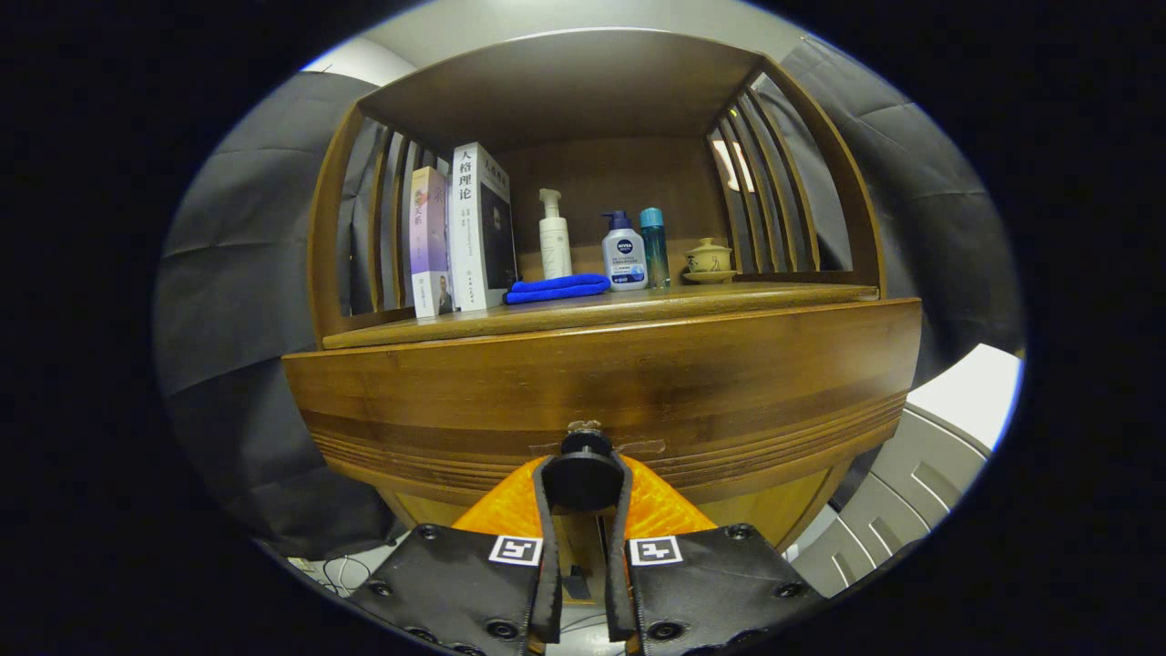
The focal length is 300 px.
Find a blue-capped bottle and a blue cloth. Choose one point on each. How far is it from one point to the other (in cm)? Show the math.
Blue-capped bottle: at (649, 217), depth ~ 41.0 cm
Blue cloth: at (588, 283), depth ~ 38.6 cm
Difference in the image plane ~ 15.7 cm
Depth difference = 41.0 - 38.6 = 2.4 cm
Straight-line distance = sqrt(difference in the image plane**2 + depth difference**2) = sqrt(15.7**2 + 2.4**2) = 15.9 cm
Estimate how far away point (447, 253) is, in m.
0.36
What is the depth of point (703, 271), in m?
0.43
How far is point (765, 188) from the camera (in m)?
0.33
